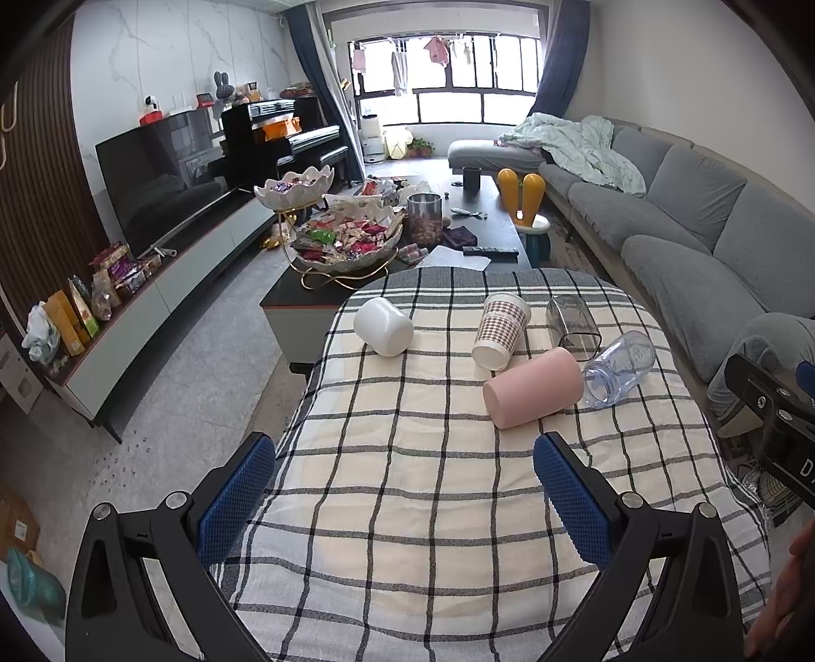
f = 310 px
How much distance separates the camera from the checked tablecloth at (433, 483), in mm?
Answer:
about 315 mm
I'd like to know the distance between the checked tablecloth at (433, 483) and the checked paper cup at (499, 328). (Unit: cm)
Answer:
about 21.3 cm
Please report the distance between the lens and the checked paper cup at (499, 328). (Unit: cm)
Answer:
about 39.9 cm
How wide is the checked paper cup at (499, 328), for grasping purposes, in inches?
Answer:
about 2.4 in
